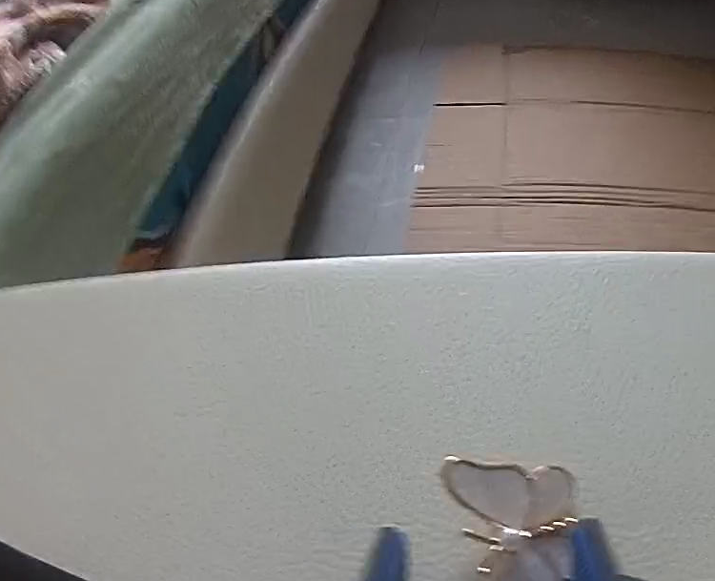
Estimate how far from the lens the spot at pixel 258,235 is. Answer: 24.6 inches
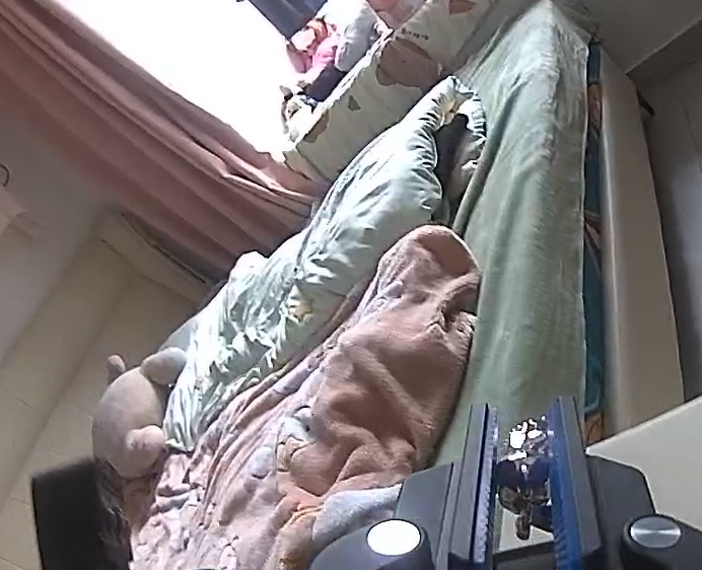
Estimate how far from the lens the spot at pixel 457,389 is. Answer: 26.0 inches
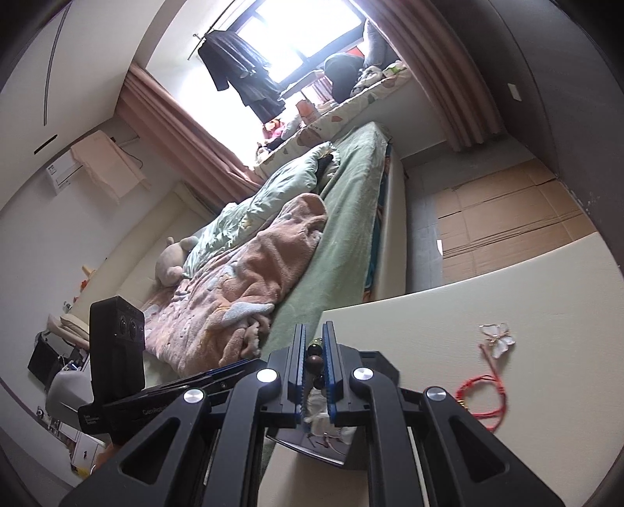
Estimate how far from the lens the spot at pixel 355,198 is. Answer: 26.5 inches
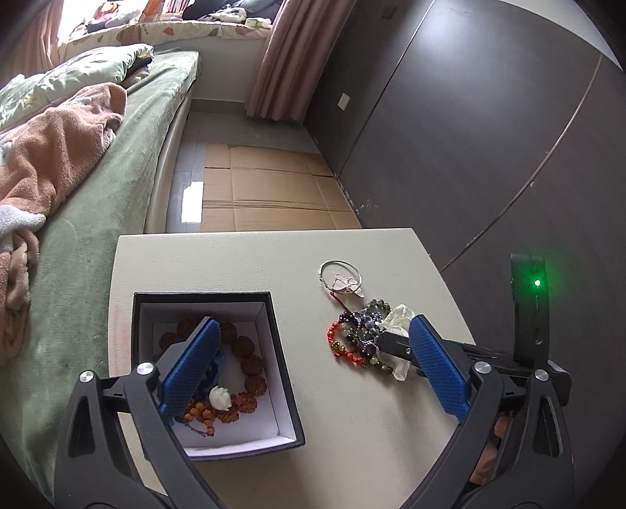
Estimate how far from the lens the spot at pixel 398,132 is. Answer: 33.3 inches
